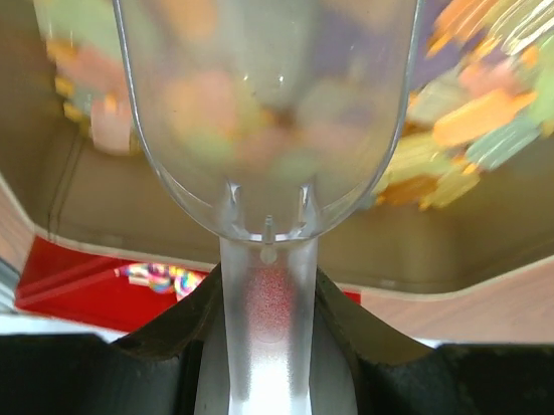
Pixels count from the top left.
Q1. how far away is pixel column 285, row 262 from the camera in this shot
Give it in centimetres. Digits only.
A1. 11.0

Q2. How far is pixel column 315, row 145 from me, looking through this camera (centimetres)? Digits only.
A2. 10.5

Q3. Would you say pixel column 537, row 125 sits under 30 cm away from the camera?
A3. Yes

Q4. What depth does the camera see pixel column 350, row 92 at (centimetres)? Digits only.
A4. 10.5

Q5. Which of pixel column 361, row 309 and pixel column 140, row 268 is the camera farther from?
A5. pixel column 140, row 268

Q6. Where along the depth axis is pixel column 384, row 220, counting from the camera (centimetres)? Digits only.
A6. 19.4

